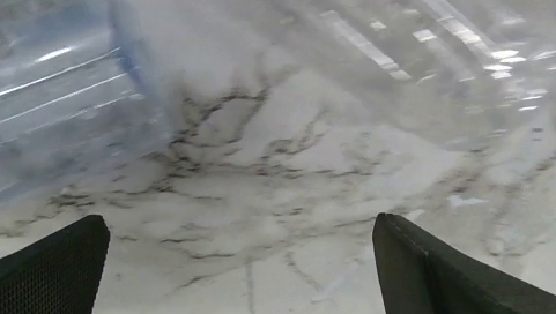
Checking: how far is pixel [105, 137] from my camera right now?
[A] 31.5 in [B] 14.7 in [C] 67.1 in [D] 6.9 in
D
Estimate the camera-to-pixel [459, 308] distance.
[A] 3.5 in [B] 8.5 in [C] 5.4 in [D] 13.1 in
A
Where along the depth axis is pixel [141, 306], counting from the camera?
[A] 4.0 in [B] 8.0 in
B
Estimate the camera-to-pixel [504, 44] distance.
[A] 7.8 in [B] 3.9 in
A
